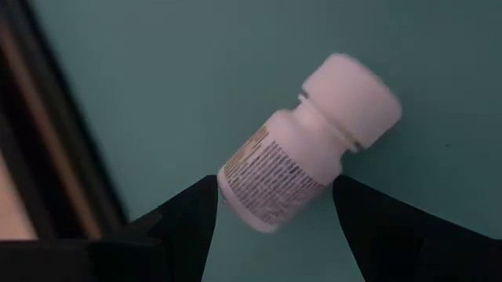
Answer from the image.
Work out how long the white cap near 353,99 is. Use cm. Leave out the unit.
3.2
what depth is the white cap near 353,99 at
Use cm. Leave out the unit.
8.0
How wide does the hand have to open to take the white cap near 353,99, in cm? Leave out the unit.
2.1
